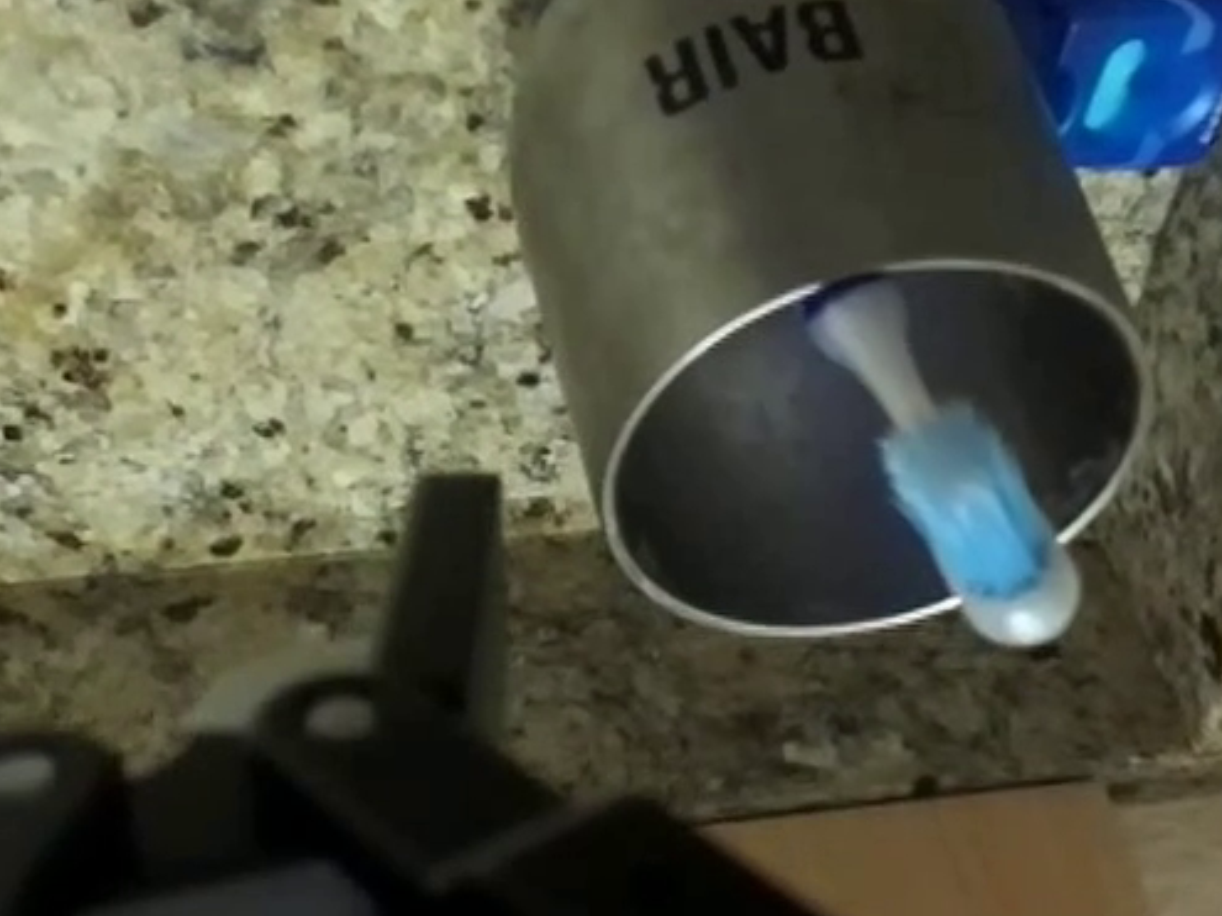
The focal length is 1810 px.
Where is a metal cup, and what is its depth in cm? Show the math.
Pixel: (791, 92)
Endpoints: (546, 333), (1077, 177)
Span in the image = √((1077 − 546)² + (333 − 177)²) = 553 px
Physical span ≈ 7.9 cm
Depth = focal length × physical span ÷ span in the image = 1810 × 7.9 ÷ 553 = 25.9 cm
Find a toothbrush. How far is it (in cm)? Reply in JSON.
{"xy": [956, 499], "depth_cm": 15.8}
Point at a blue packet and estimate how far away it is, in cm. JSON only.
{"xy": [1149, 65], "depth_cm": 32.2}
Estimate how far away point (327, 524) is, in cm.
40.6
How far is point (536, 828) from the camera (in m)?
0.098
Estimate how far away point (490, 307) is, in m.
0.367
